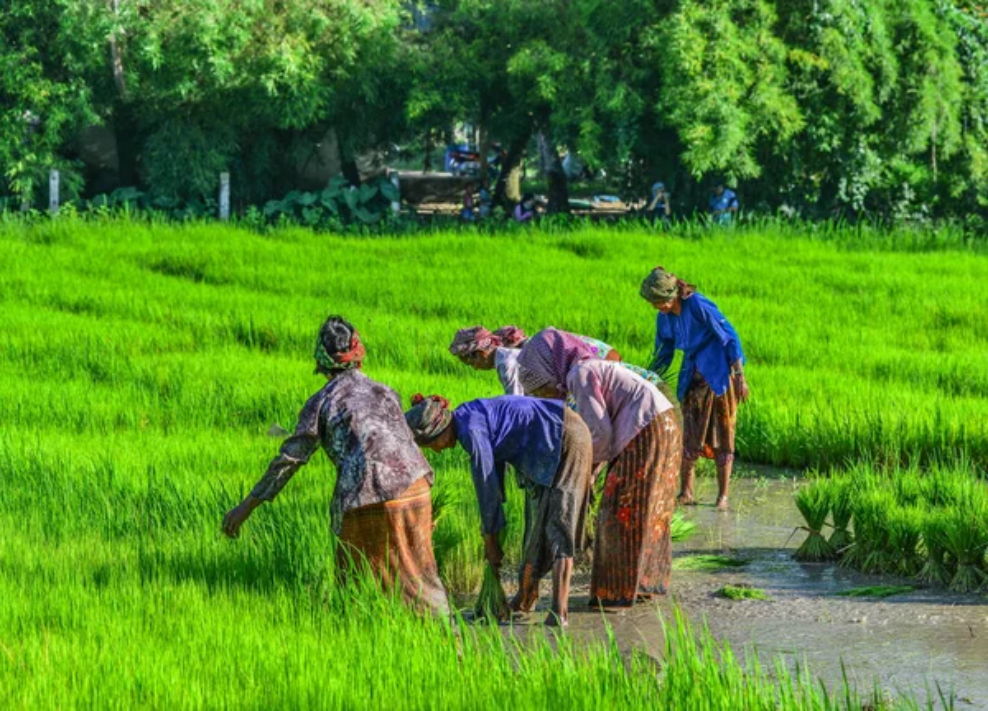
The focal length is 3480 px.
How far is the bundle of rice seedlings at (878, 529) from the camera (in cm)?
1540.6
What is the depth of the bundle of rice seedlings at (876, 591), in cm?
1446.4
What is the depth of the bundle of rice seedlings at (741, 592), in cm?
1442.7
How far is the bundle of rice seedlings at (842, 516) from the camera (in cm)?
1591.1
